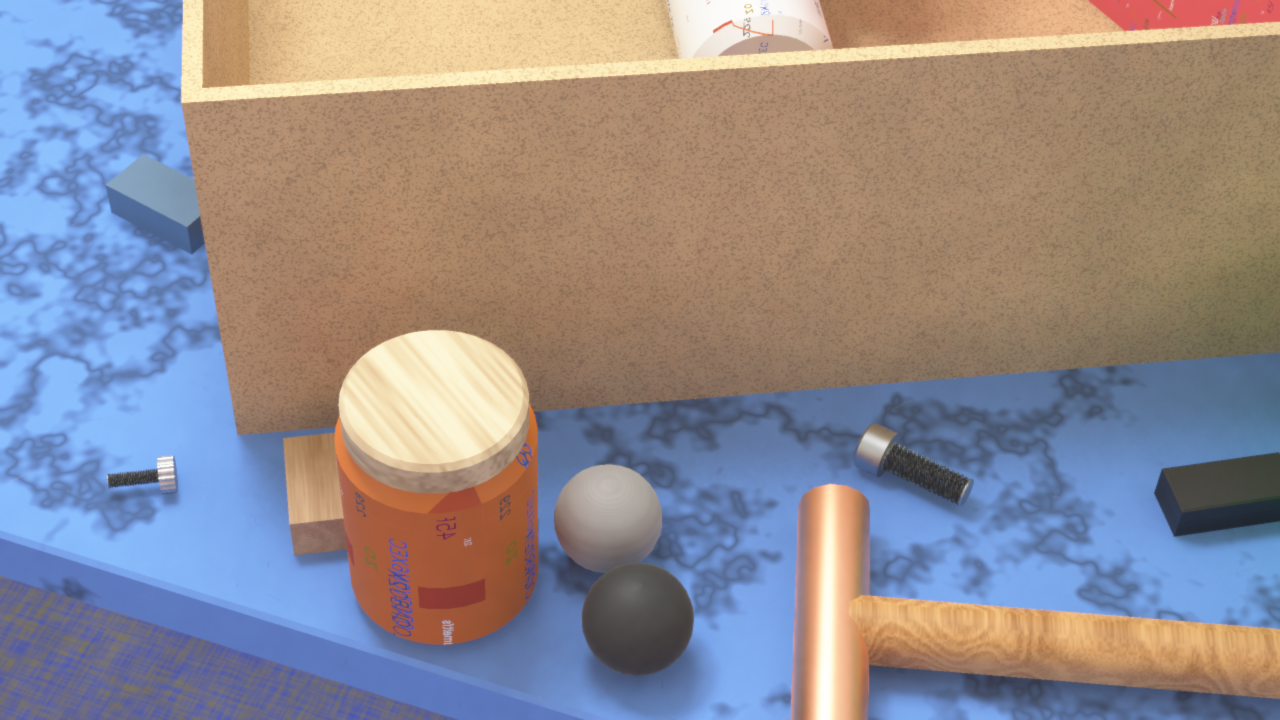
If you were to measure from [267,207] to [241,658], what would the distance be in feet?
2.990

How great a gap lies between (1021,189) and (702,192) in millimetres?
120

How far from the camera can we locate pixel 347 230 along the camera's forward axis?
0.762 m

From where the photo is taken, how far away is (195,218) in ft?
2.927

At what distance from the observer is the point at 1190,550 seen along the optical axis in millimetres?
810

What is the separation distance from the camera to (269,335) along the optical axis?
0.796 meters

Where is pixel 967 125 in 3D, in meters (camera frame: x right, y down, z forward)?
(0.117, -0.084, 0.764)

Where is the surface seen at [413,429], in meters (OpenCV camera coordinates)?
(-0.075, 0.023, 0.707)

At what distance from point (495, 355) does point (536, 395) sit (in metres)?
0.112

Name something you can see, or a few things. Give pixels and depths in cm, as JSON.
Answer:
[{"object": "bolt", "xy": [908, 465], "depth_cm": 81.8}, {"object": "ball", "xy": [637, 619], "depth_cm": 73.7}]

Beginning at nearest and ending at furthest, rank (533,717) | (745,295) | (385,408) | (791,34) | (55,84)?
1. (385,408)
2. (533,717)
3. (745,295)
4. (791,34)
5. (55,84)

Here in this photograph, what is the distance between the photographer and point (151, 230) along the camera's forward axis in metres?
0.907

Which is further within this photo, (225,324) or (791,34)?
(791,34)

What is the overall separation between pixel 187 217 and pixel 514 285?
17.6 cm

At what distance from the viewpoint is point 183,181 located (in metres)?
0.907

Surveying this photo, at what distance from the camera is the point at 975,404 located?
0.857 metres

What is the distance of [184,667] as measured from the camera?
1.594m
